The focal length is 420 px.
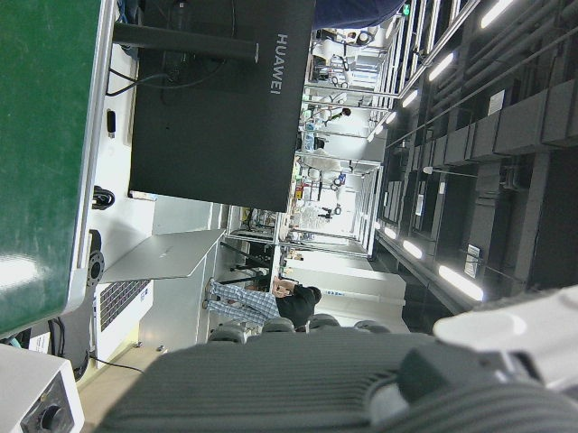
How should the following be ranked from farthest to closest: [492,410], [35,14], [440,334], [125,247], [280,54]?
[125,247]
[280,54]
[35,14]
[440,334]
[492,410]

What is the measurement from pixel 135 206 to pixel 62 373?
53.3 centimetres

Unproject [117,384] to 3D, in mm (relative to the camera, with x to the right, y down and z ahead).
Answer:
(-384, 368, 931)

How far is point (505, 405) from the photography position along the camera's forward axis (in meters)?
0.068

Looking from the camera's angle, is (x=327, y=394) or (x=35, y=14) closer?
(x=327, y=394)

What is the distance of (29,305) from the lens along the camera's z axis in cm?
32.1

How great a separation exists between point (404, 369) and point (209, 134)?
0.763 m

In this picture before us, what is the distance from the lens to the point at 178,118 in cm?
80.6

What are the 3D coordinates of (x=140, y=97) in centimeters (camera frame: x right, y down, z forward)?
(-29.1, -23.7, 81.3)

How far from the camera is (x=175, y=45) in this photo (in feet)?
2.317

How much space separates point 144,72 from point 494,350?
848mm

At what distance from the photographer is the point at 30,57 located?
27.2 centimetres

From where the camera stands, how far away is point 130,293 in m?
1.027

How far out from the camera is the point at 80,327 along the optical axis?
0.835 m

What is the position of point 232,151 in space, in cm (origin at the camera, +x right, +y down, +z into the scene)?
(-11.0, -13.1, 80.1)

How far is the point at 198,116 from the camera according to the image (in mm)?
799

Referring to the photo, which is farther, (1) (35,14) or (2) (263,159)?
(2) (263,159)

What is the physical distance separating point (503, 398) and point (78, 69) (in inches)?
13.82

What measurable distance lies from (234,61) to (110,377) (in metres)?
0.733

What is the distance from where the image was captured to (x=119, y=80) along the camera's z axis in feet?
2.585

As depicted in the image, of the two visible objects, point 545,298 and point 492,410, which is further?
point 545,298

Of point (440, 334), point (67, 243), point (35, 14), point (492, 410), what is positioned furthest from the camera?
point (67, 243)

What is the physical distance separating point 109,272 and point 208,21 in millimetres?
529
